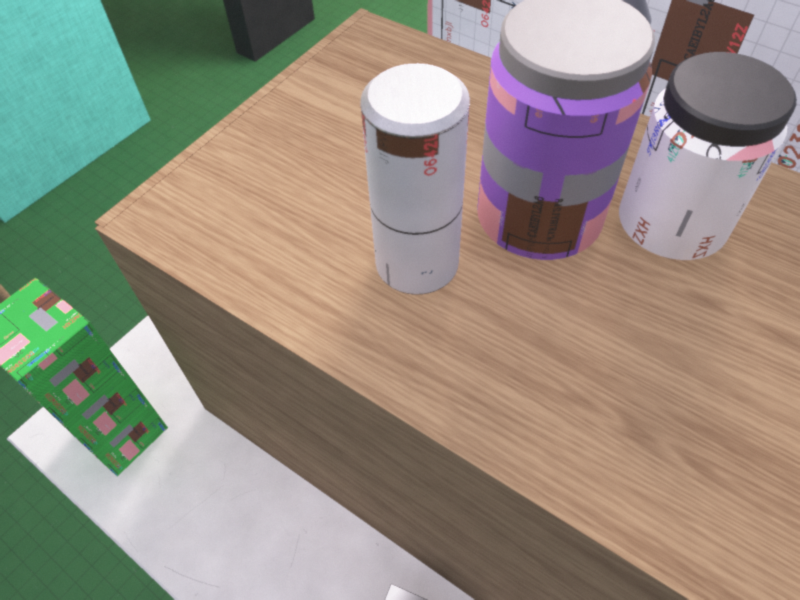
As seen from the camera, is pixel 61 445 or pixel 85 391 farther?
pixel 61 445

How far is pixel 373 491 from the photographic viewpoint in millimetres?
515

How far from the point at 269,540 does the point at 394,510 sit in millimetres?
155

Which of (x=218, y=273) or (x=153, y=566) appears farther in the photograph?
(x=153, y=566)

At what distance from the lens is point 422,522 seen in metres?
0.494

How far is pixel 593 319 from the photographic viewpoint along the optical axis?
1.318 ft

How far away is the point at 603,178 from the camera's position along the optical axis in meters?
0.372

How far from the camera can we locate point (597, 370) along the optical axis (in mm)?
381

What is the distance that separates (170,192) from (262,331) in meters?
0.143

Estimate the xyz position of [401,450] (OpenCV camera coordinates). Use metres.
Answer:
(0.001, 0.092, 0.405)

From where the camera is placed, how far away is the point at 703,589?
1.026ft

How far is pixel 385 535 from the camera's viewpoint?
0.601 m

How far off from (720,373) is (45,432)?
62.5cm

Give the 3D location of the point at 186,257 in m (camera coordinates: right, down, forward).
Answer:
(-0.141, -0.028, 0.439)

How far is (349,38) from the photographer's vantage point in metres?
0.576

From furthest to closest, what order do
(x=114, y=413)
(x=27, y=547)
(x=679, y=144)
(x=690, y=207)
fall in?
(x=27, y=547)
(x=114, y=413)
(x=690, y=207)
(x=679, y=144)

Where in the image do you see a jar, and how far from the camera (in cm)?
(560, 122), 33.4 cm

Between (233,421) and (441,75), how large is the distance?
42.9 cm
